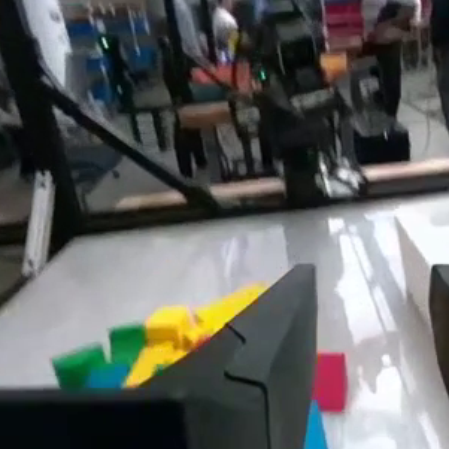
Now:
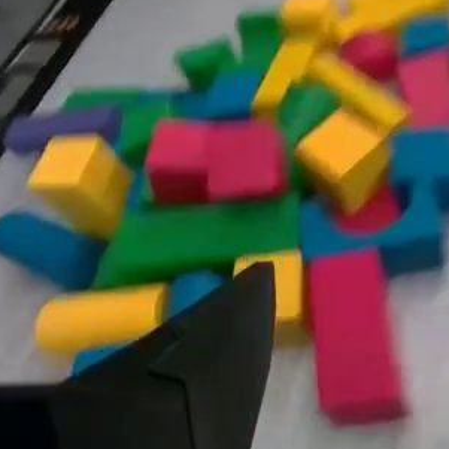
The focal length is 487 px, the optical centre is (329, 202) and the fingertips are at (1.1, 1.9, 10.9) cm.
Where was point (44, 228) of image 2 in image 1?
out of view
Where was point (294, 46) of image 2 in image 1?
[153, 349]
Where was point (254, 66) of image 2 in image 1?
[122, 363]
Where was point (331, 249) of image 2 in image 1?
out of view
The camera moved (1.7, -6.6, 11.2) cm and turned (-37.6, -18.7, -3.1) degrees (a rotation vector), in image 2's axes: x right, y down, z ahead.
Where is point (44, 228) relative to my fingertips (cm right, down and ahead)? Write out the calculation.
In image 1: out of view, so can't triangulate
Depth by eye ≈ 25.6 cm
Right of the camera ≈ -15.2 cm
Down from the camera ≈ 1.4 cm
Offset = (right, down, depth) − fingertips = (-15.2, 1.4, 25.6) − (1.1, 1.9, 10.9) = (-16.3, -0.5, 14.7) cm
Would closing now pinch that exact spot? no
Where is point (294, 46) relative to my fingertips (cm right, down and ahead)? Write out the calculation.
In image 1: (153, 349)
Lens distortion: small
Corrected for the turn = (153, 349) rotated by (37.6, 18.7, 3.1) degrees = (323, 10)
Disparity in y = 10 − 46 = -36 px
Pixels from centre = 10 − 202 = -192 px
Depth = (focal length × move down − pixels from centre × move ahead) / disparity = (487 × (-6.6) − (-192) × 11.2) / (-36) = (-3214.2 − (-2150.4)) / (-36) = -1063.8 / (-36) = 29.5 cm
Right of the camera = (x − centre x) × depth / focal length = (294 − 329) × 29.5 / 487 = -2.1 cm
Down from the camera = (y − centre y) × depth / focal length = (46 − 202) × 29.5 / 487 = -9.4 cm
Offset = (right, down, depth) − fingertips = (-2.1, -9.4, 29.5) − (1.1, 1.9, 10.9) = (-3.2, -11.3, 18.6) cm
Would closing now pinch that exact spot? no
